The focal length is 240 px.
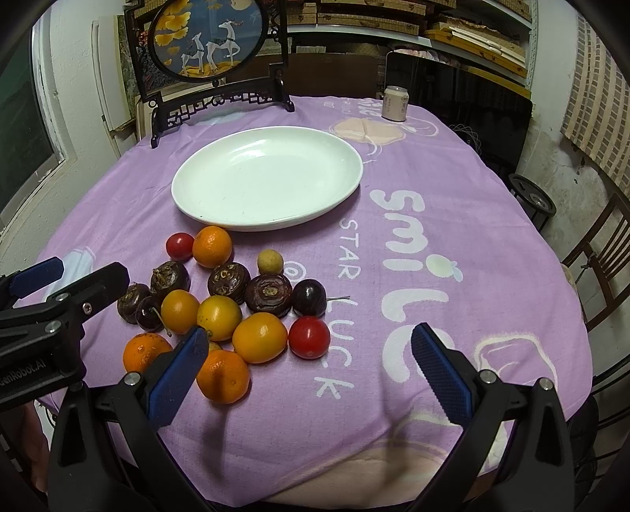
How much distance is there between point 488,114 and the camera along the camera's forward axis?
1.147 meters

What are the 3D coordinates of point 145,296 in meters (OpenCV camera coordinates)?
(-0.155, 0.036, 0.184)

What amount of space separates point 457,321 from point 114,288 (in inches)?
9.92

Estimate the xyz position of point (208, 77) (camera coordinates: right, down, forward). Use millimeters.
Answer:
(-266, -463, 454)

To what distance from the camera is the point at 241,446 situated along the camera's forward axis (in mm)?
122

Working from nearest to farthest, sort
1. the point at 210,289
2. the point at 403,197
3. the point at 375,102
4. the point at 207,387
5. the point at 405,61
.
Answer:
the point at 207,387 < the point at 210,289 < the point at 403,197 < the point at 375,102 < the point at 405,61

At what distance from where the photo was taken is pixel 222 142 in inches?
13.82

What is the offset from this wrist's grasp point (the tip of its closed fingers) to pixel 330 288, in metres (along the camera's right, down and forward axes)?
(0.015, -0.010, 0.084)

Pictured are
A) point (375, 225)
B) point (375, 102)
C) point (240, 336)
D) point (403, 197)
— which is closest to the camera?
point (240, 336)

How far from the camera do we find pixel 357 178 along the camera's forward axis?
0.885 ft

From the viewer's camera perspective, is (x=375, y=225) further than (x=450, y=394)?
Yes

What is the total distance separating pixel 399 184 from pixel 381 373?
0.260 metres

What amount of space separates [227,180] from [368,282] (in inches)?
9.43

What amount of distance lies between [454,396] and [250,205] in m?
0.272

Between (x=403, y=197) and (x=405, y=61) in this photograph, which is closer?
(x=403, y=197)

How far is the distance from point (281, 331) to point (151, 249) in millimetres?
196

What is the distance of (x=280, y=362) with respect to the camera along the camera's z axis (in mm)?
168

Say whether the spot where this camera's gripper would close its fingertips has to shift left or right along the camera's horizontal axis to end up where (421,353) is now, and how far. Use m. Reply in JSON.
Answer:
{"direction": "right", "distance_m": 0.049}

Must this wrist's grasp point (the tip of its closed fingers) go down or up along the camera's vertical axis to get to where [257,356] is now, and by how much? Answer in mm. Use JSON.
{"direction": "down", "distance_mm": 31}

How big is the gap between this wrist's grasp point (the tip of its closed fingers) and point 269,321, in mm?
46

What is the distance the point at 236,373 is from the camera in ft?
0.455

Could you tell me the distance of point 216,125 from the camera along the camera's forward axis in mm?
521

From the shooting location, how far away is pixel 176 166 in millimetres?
368

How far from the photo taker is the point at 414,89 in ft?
8.202

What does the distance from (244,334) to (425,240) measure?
0.683ft

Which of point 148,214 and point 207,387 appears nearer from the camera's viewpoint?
point 207,387

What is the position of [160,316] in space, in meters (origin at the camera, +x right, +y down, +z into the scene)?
(-0.125, 0.049, 0.166)
